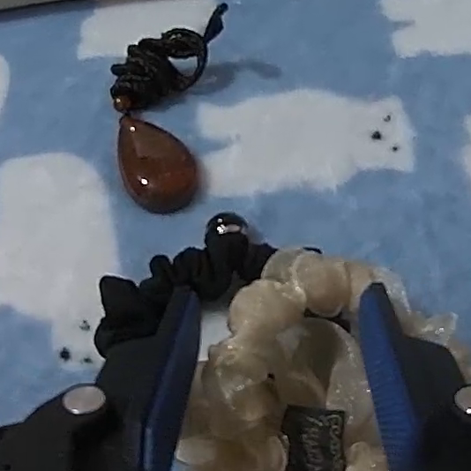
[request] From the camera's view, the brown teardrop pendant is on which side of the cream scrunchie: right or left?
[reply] left
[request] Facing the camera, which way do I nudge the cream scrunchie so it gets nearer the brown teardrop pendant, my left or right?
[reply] right
